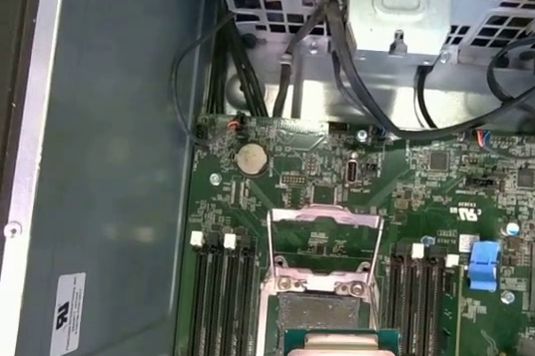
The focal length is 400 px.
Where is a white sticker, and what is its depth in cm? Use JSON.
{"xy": [68, 315], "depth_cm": 14.5}
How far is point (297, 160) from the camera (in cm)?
26.2
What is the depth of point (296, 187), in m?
0.261
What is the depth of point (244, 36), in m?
0.279
